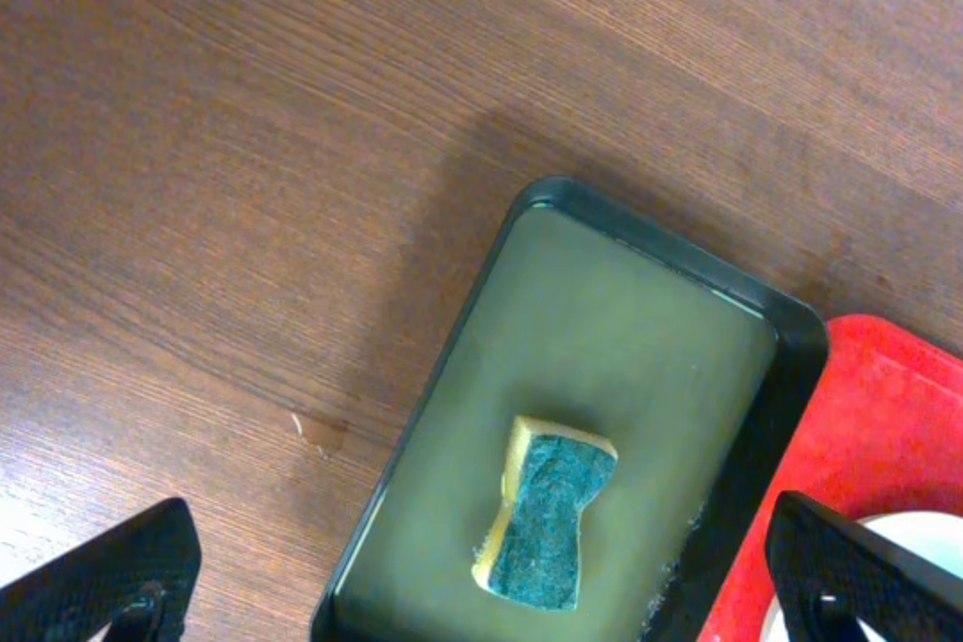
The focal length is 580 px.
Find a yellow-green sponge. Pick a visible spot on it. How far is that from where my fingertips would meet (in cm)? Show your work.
Where the fingertips would meet: at (481, 527), depth ≈ 9.5 cm
Yellow-green sponge: at (559, 460), depth ≈ 30.1 cm
Ahead = object depth − fingertip depth = 30.1 − 9.5 = 20.6 cm
Right of the fingertips ≈ 3.8 cm
Down from the fingertips ≈ 3.8 cm
Straight-line distance = √(ahead² + right² + down²) = √(20.6² + 3.8² + 3.8²) = 21.3 cm
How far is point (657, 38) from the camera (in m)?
0.333
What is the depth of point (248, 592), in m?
0.312
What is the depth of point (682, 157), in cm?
33.6
